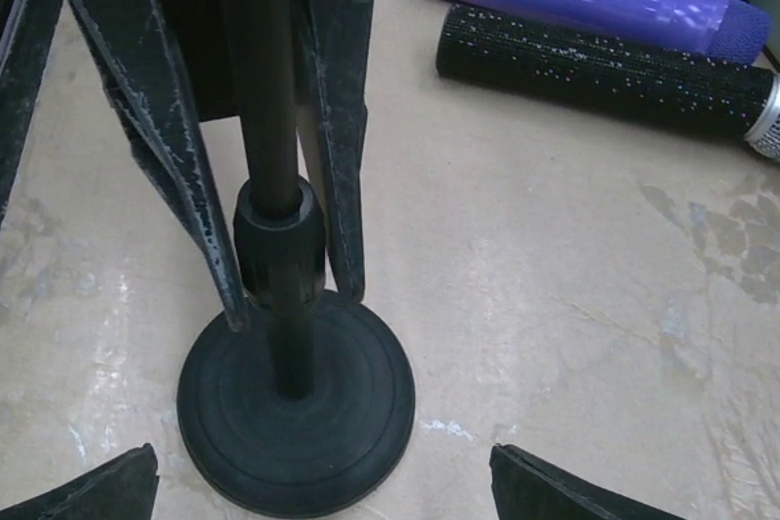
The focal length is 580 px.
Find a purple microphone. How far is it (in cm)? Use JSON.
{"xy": [710, 25], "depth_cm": 33.5}
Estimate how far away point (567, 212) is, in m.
0.326
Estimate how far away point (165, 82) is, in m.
0.132
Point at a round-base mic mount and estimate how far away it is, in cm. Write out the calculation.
Pixel: (292, 454)
Edges: (181, 435), (413, 384)
Apparent size = sqrt((413 - 181)^2 + (435 - 384)^2) = 238 px
Physical size: about 10.8 cm
Distance from the camera = focal length * physical size / apparent size = 580 * 10.8 / 238 = 26.3 cm
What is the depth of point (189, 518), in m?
0.250
